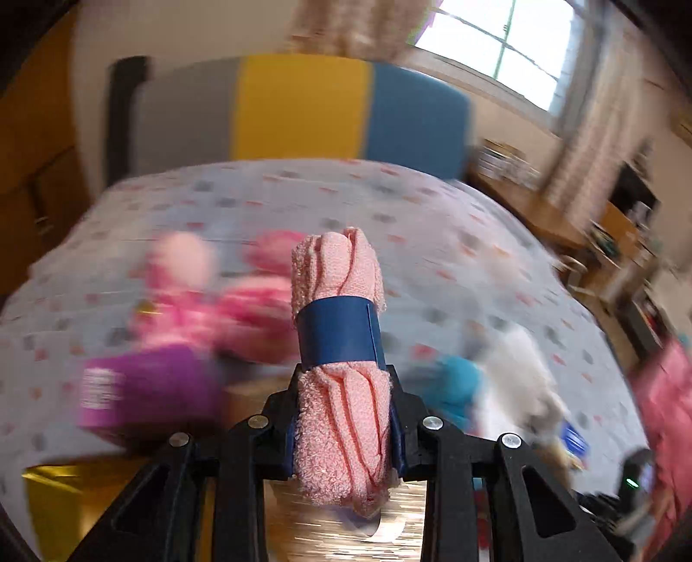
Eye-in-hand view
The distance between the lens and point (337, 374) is 3.5 inches.
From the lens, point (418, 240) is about 18.4 inches away.
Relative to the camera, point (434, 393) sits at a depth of 9.5 inches.
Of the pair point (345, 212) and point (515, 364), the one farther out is point (345, 212).
